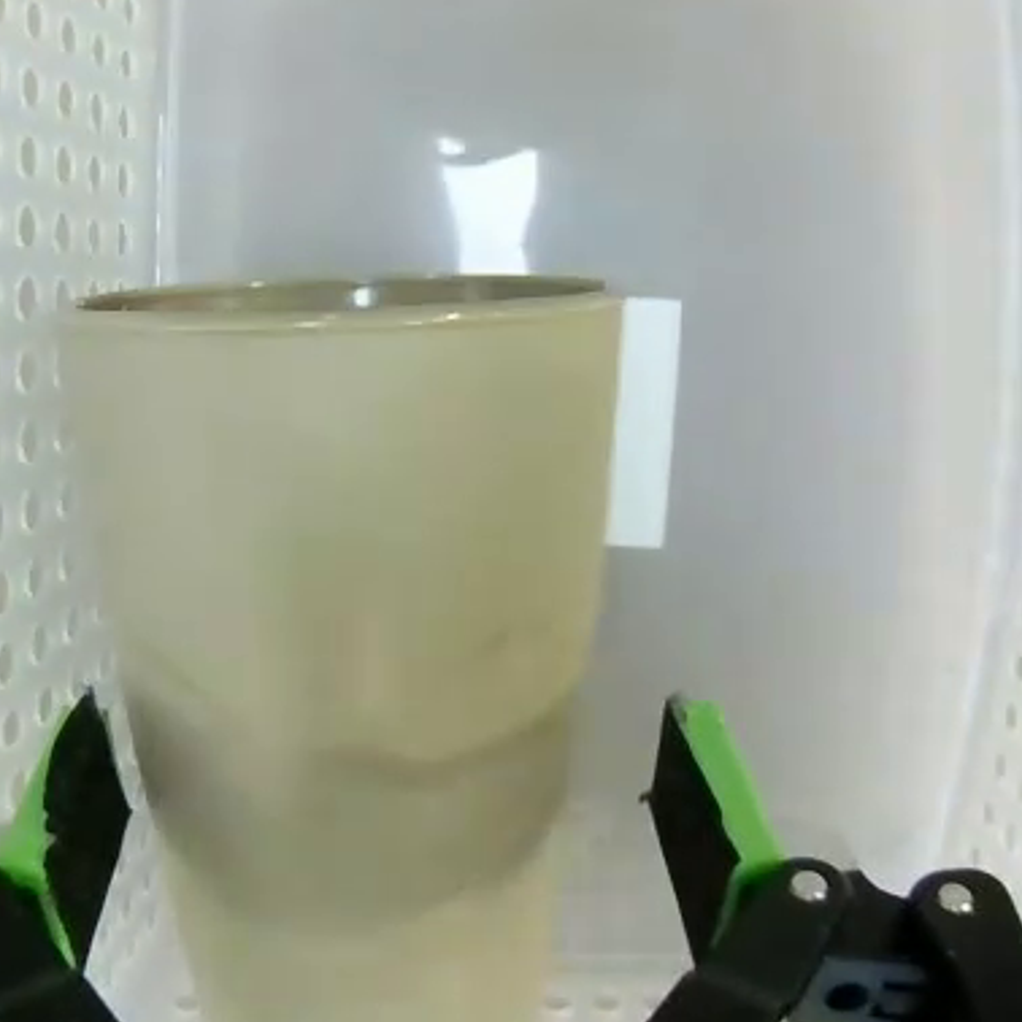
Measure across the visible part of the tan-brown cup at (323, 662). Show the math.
Actual size ≈ 6.2 cm
Opposite edges: (120, 662), (585, 662)
Size in the image = 585 − 120 = 465 px
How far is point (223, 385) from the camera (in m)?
0.11
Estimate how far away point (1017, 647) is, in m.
0.18
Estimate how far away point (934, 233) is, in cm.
19.5
